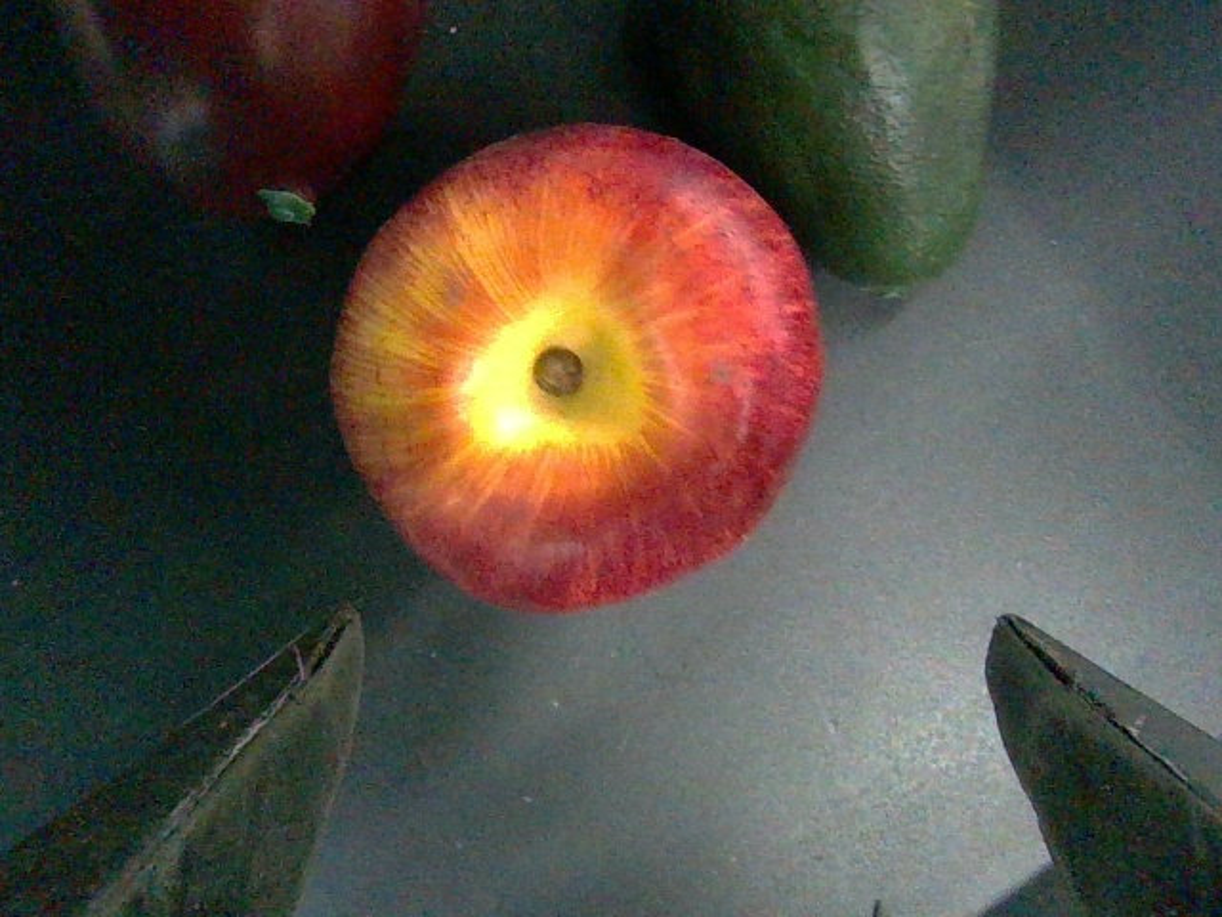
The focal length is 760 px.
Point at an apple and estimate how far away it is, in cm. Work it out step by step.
Location: (579, 358)
Edges: (359, 475), (801, 253)
Apparent span = √((801 − 359)² + (475 − 253)²) = 495 px
Physical span ≈ 7.2 cm
Distance from the camera = focal length × physical span ÷ apparent span = 760 × 7.2 ÷ 495 = 11.1 cm
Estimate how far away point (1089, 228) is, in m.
0.177
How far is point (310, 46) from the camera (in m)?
0.124
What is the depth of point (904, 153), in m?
0.128
